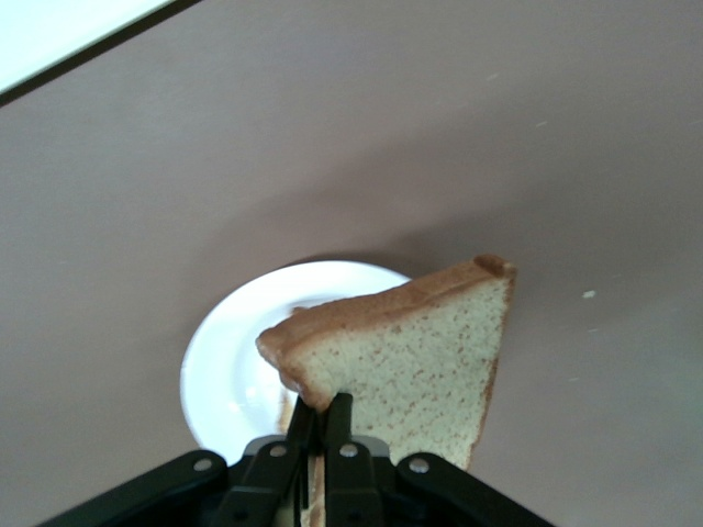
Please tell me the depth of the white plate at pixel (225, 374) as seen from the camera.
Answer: 0.327 metres
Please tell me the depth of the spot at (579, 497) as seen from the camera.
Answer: 0.439 metres
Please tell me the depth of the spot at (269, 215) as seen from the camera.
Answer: 0.313 metres
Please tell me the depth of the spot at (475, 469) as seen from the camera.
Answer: 0.413 metres
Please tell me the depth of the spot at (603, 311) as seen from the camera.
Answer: 0.364 metres
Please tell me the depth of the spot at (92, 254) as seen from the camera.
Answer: 0.311 metres
